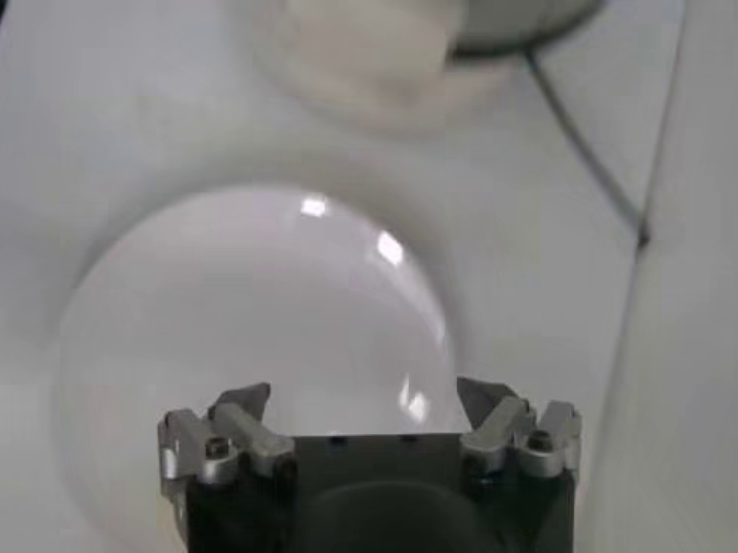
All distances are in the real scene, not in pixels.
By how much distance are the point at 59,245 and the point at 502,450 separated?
14.42 inches

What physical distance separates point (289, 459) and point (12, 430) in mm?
331

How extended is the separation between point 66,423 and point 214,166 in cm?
22.7

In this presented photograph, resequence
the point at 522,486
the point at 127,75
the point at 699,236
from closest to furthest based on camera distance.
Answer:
the point at 522,486 → the point at 127,75 → the point at 699,236

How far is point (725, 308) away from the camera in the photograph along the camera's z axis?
0.408 metres

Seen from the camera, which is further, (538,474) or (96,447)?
(96,447)

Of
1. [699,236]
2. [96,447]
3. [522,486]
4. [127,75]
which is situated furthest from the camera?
[699,236]

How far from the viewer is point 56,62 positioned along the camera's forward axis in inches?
15.05

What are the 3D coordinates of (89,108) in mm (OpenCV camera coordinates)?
(-223, -133, 386)

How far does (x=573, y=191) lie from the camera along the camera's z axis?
0.484m

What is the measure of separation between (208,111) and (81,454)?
0.934 feet

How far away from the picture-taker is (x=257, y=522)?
11.9 centimetres

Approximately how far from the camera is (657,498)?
42.7 cm

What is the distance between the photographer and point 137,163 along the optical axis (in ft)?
1.286

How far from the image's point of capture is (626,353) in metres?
0.480

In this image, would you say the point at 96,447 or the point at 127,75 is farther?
the point at 127,75

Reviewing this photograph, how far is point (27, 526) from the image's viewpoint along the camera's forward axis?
35.3 centimetres

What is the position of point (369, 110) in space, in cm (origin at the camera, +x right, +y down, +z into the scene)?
(0.0, -14.6, 43.9)

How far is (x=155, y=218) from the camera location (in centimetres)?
36.7

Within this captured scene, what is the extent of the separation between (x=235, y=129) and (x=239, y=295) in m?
0.139

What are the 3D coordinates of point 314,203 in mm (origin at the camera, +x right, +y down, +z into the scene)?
(-44, -58, 398)

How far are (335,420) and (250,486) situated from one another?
281 mm
